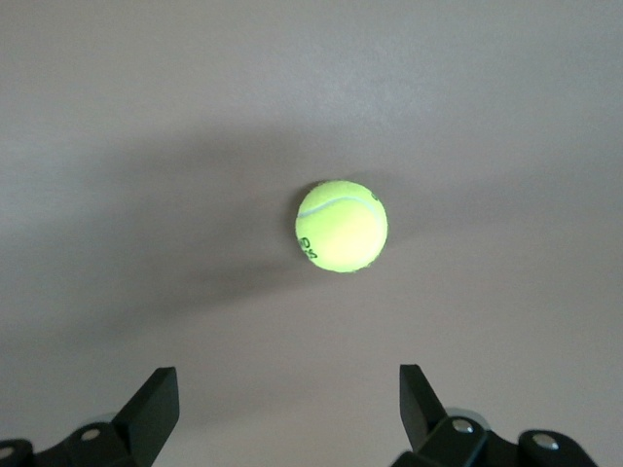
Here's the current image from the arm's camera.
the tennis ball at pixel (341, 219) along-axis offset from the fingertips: 9.9 cm
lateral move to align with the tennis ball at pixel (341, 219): 3.0 cm to the right
